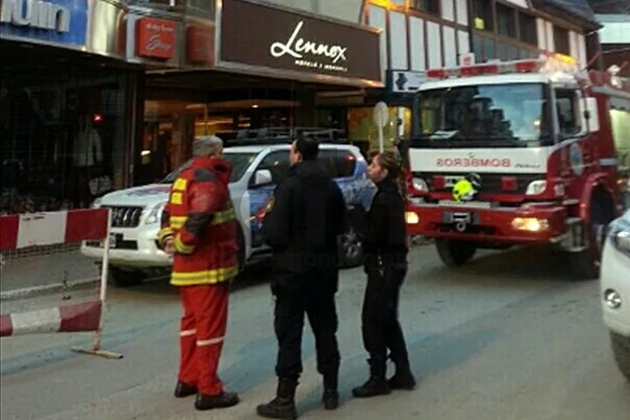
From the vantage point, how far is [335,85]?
17.9 meters

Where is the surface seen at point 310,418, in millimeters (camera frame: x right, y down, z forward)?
(-30, 1375, 5000)

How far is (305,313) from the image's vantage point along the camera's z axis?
202 inches

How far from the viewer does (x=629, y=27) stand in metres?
39.2

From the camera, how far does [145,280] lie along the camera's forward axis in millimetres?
10648

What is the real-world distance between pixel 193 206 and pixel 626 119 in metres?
8.74

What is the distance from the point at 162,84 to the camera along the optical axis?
1647cm

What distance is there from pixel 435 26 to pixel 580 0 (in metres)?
13.5

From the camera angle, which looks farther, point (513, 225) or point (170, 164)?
point (170, 164)

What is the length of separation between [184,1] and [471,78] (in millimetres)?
6098

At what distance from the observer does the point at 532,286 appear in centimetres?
982

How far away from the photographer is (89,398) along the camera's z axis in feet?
18.1

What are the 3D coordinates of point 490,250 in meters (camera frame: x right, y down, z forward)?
(3.02, 0.70, 13.07)

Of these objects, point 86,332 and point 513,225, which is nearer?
point 86,332

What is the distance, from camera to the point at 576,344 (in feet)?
22.0

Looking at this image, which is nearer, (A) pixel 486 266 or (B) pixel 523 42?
(A) pixel 486 266

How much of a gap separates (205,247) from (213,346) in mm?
681

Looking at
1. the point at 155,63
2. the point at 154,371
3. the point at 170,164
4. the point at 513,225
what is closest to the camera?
the point at 154,371

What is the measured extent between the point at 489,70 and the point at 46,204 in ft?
25.5

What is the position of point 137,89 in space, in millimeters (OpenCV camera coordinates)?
(-3417, -2327, 14625)

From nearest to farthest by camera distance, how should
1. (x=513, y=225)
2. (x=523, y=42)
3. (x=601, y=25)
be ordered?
(x=513, y=225) < (x=523, y=42) < (x=601, y=25)

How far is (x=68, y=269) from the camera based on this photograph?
27.2ft

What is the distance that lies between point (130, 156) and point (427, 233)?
691 cm
